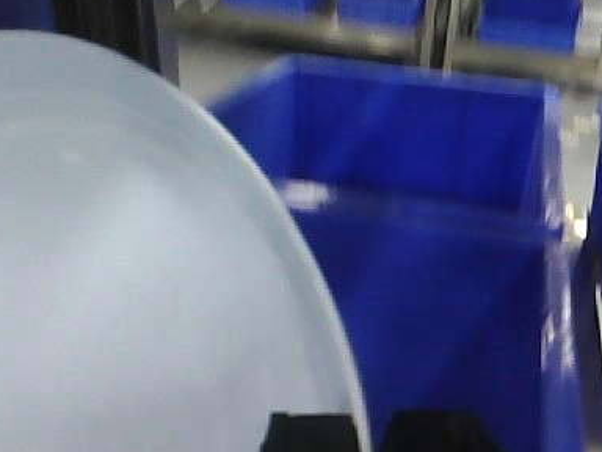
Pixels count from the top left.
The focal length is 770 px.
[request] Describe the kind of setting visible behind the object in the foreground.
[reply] It looks like a storage or work area with blue bins and metal rails or framing.
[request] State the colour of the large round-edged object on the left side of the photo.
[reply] It is a pale greyish white.
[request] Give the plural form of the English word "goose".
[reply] Geese
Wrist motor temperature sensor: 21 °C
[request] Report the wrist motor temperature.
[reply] 21 °C
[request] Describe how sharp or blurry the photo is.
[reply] Blurry, with soft detail throughout.
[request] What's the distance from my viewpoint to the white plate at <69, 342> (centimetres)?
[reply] about 15.9 cm
